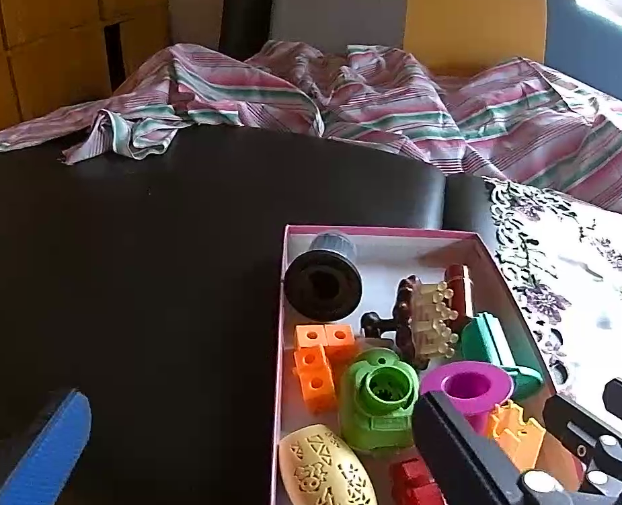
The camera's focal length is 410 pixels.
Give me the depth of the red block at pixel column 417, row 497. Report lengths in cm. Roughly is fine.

18 centimeters

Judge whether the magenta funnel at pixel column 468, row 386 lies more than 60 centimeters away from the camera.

No

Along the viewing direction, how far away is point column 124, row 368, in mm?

274 millimeters

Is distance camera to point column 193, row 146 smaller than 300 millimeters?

No

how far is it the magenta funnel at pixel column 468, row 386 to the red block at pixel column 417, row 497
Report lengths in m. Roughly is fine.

0.08 meters

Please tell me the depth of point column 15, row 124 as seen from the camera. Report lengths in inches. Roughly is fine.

32 inches

